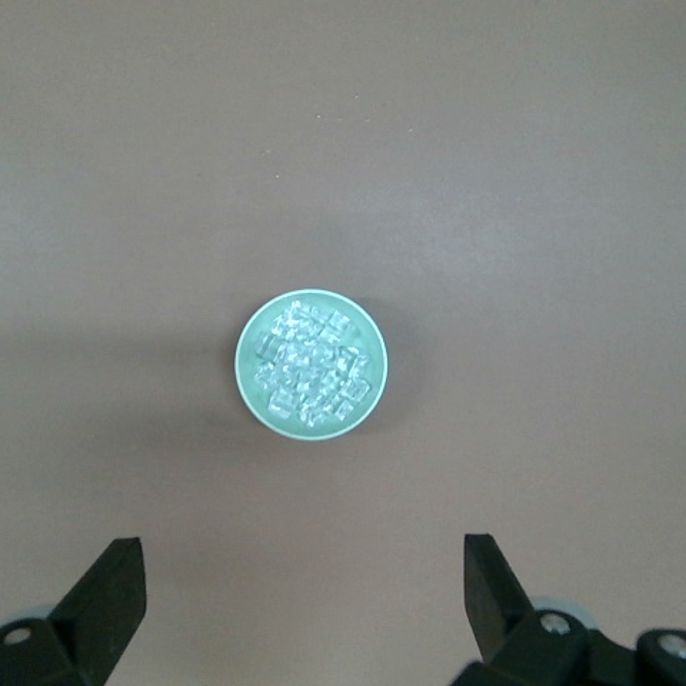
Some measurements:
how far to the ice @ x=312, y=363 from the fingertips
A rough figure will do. ~36 cm.
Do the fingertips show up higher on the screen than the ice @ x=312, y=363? No.
